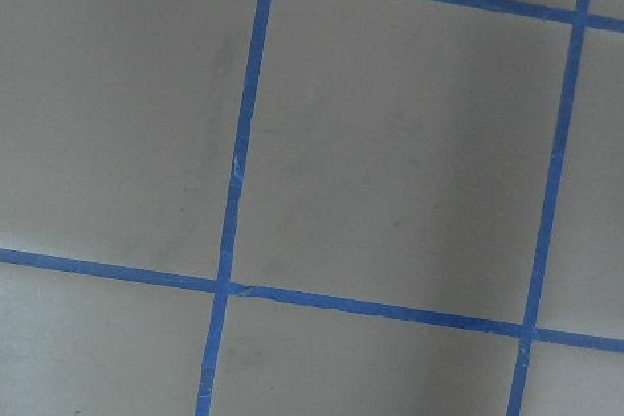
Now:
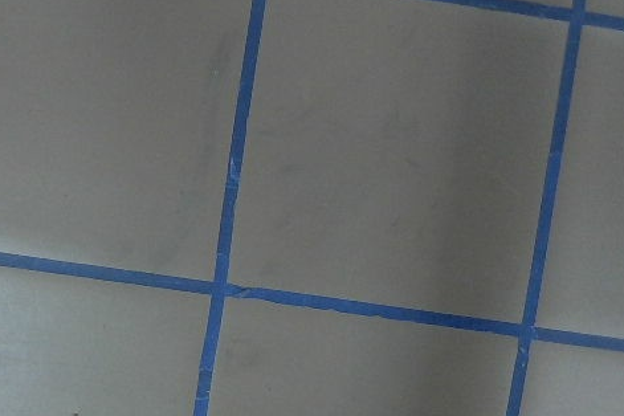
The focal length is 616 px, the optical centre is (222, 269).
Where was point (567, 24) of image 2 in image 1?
[570, 26]
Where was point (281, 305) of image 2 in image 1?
[284, 304]
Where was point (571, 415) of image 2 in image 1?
[571, 415]
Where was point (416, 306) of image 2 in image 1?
[418, 306]
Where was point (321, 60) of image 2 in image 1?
[325, 59]
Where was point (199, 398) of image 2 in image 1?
[201, 396]
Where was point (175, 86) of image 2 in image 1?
[179, 84]
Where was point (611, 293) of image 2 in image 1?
[611, 294]
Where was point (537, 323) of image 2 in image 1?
[538, 324]
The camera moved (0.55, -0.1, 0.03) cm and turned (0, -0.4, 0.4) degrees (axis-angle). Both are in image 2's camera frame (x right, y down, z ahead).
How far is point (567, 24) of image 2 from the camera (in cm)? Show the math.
Same point in image 1: (570, 26)
Lens distortion: small
Without the rotation = (570, 26) rotated by (0, 0.4, -0.4) degrees = (574, 23)
Parallax in x = 574 - 567 = 7 px, too small to triangulate
Depth ≈ 45.8 cm
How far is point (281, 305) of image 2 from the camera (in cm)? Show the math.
Same point in image 1: (284, 304)
Lens distortion: small
Without the rotation = (284, 304) rotated by (0, 0.4, -0.4) degrees = (289, 304)
Parallax in x = 289 - 281 = 8 px, too small to triangulate
Depth ≈ 46.6 cm
